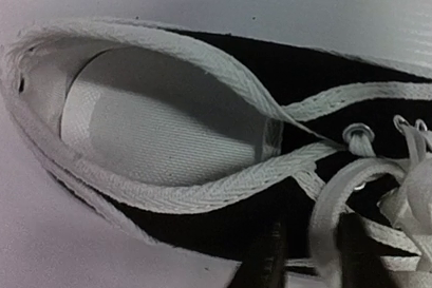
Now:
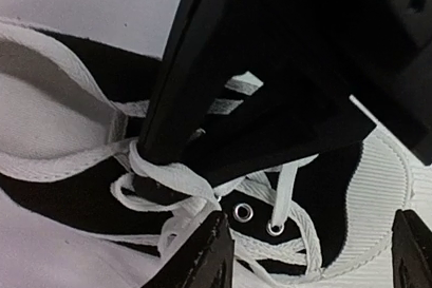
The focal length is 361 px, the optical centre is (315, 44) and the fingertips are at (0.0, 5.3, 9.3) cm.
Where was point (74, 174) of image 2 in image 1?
[237, 201]
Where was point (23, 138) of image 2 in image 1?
[153, 160]
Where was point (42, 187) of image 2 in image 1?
[194, 219]
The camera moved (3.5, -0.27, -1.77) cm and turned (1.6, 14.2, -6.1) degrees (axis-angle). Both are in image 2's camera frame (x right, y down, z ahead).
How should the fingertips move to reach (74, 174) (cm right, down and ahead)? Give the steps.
In image 1: (237, 201)
Lens distortion: too large to triangulate
Estimated depth ≈ 9.7 cm
Right of the camera ≈ -8.1 cm
Down from the camera ≈ 4.4 cm
From the fingertips = (right, down, depth) − fingertips = (-8.1, 4.4, 9.7) − (0.0, 5.3, 9.3) = (-8.1, -0.9, 0.4) cm
If I closed now, would that point be between the fingertips? no
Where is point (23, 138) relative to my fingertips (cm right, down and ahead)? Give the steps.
In image 1: (153, 160)
Lens distortion: too large to triangulate
Estimated depth ≈ 11.3 cm
Right of the camera ≈ -12.2 cm
Down from the camera ≈ 3.9 cm
From the fingertips = (right, down, depth) − fingertips = (-12.2, 3.9, 11.3) − (0.0, 5.3, 9.3) = (-12.2, -1.4, 2.0) cm
If I closed now, would that point be between the fingertips? no
